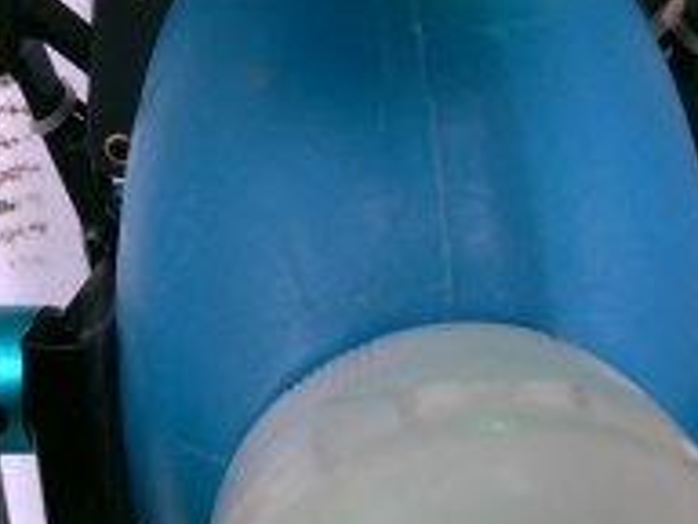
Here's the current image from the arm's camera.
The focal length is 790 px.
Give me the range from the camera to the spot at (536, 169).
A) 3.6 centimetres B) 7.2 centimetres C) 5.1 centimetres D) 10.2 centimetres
B

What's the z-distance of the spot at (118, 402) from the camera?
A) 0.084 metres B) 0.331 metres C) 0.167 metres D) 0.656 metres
A

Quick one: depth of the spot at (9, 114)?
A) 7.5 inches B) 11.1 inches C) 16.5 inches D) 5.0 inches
B

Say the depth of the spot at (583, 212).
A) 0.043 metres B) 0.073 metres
B

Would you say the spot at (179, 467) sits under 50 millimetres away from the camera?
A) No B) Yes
A

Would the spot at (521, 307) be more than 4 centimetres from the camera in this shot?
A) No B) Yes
B

